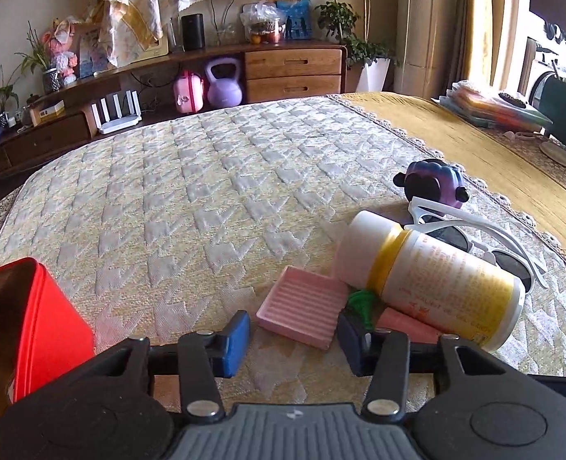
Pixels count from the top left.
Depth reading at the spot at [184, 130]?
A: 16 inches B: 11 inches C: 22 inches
A: 16 inches
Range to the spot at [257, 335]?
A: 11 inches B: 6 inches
B: 6 inches
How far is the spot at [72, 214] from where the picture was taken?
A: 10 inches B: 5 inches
A: 10 inches
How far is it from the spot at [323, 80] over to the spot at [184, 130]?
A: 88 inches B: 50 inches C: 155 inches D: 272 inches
B: 50 inches
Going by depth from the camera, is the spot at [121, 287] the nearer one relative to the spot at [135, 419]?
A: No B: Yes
A: No
